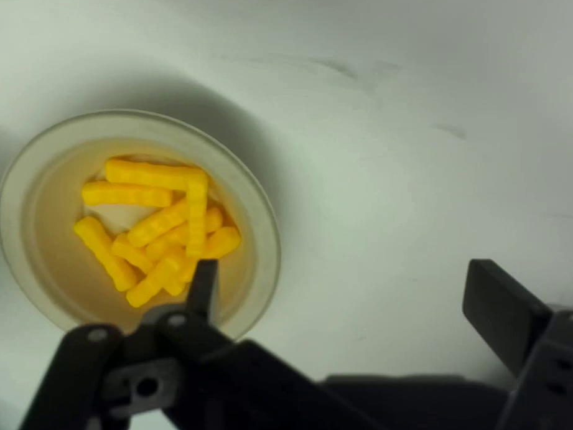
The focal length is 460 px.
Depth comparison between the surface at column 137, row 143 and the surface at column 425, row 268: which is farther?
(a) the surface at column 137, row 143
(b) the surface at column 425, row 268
b
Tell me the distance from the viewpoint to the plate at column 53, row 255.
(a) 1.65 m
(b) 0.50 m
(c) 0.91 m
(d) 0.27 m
d
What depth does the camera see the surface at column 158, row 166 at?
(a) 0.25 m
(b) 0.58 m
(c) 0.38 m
a
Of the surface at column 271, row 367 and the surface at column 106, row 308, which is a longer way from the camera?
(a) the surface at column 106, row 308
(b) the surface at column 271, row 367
a
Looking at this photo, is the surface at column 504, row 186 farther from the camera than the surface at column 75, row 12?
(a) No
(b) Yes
b
